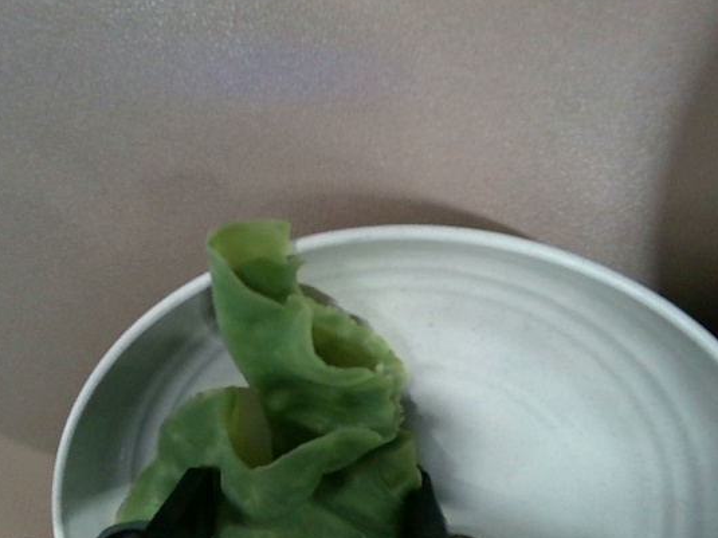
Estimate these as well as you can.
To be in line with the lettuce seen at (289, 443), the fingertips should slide 2 mm left.
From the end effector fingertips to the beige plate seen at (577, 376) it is 91 mm.
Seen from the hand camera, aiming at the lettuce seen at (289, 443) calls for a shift up.
